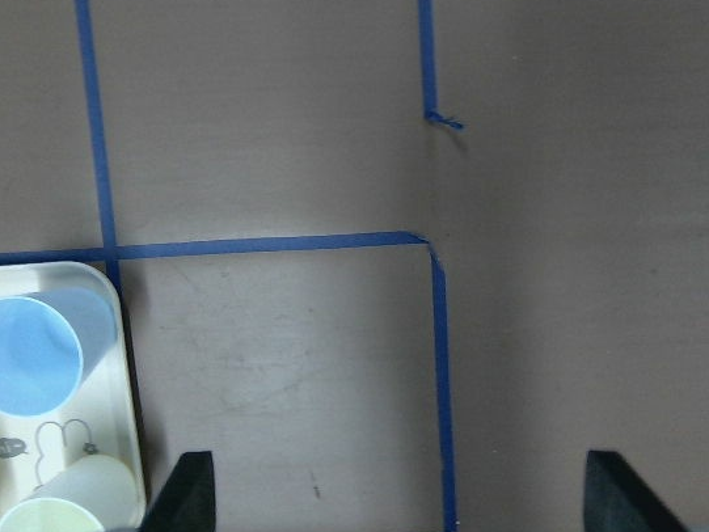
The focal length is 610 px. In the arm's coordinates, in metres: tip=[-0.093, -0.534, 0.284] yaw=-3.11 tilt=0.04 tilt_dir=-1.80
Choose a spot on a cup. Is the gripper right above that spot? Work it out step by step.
Cup: pixel (30, 347)
Going straight down, the gripper lands at: (374, 292)
Offset right in the picture ≈ -0.246 m
Offset up in the picture ≈ -0.031 m
Picture right, in the arm's axes = (cos(yaw), sin(yaw)) = (cos(-3.11), sin(-3.11)) = (-1.000, -0.032)
Picture up, in the arm's axes = (-sin(yaw), cos(yaw)) = (0.032, -1.000)
Move = offset right × picture right + offset up × picture up = -0.246 × (-1.000, -0.032) + (-0.031) × (0.032, -1.000) = (0.245, 0.039) m
Target = tip + move = (-0.093, -0.534) + (0.245, 0.039) = (0.152, -0.495) m
Distance to move = √(0.245² + 0.039²) = 0.248 m
Lined up (within 0.02 m)? 0.248 ≥ 0.02, so no
